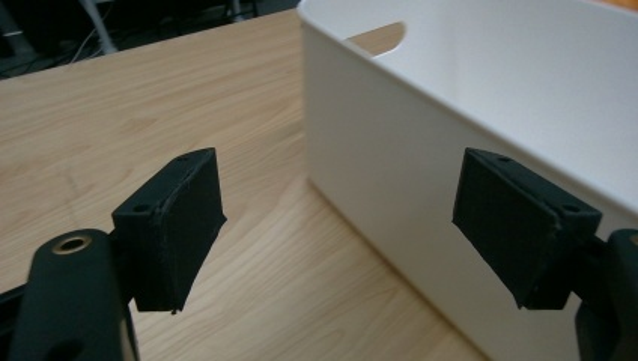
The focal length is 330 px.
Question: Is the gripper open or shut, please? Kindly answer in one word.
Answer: Open

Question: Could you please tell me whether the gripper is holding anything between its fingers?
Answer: No, nothing is held.

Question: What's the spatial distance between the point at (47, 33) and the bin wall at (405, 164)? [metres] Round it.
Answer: 2.15m

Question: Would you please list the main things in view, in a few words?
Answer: White bin, wooden table, black gripper fingers, cables

